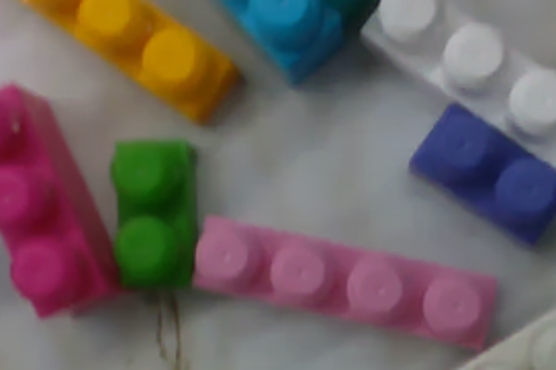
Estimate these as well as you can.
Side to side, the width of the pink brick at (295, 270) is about 1.1 in.
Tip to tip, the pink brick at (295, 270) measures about 4.8 in.
